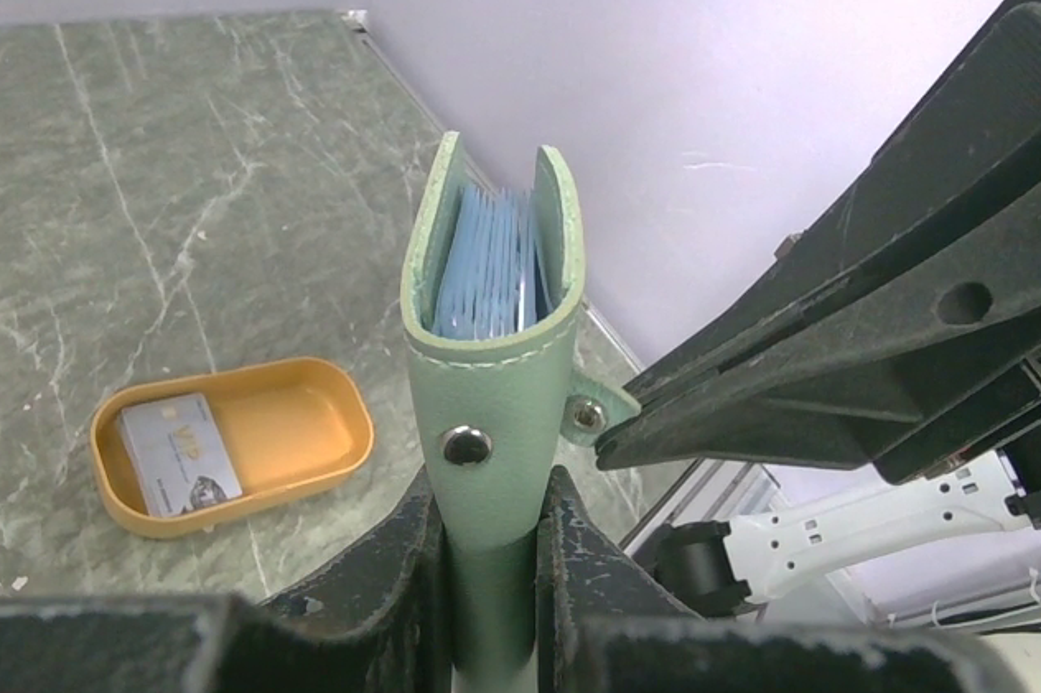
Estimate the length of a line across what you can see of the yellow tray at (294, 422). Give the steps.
True size ~ 10.9 cm
Edges: (211, 374), (251, 512)
Size in pixels = sqrt((251 - 211)**2 + (512 - 374)**2) = 144 px
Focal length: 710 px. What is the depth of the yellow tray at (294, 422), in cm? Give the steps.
Depth = focal length * true size / size in pixels = 710 * 10.9 / 144 = 53.7 cm
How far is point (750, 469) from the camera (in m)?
0.849
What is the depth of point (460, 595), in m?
0.079
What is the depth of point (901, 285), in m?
0.139
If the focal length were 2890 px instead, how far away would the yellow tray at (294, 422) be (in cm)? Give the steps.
Depth = focal length * true size / size in pixels = 2890 * 10.9 / 144 = 218.8 cm
